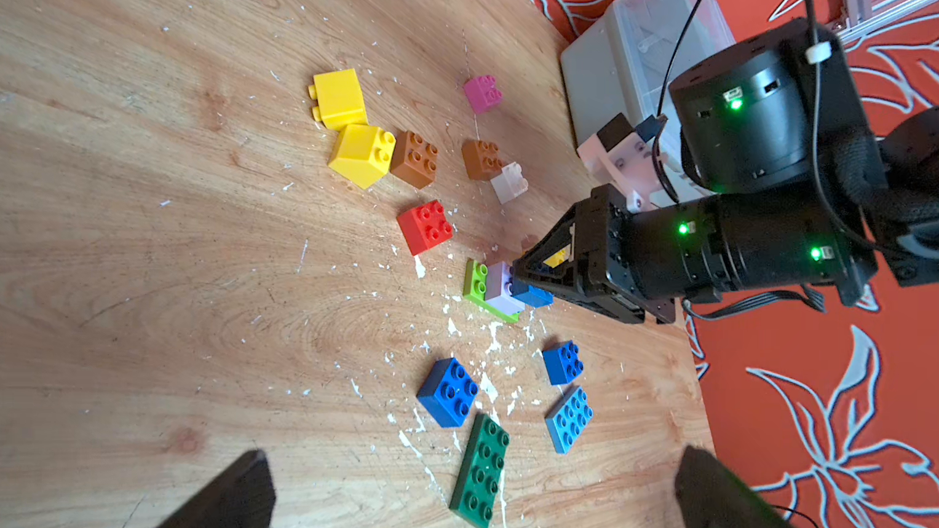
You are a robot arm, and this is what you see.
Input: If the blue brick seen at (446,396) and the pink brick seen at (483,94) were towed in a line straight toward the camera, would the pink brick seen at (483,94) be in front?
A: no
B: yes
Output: A
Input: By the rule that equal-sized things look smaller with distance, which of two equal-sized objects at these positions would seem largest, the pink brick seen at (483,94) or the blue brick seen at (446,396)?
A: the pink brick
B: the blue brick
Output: B
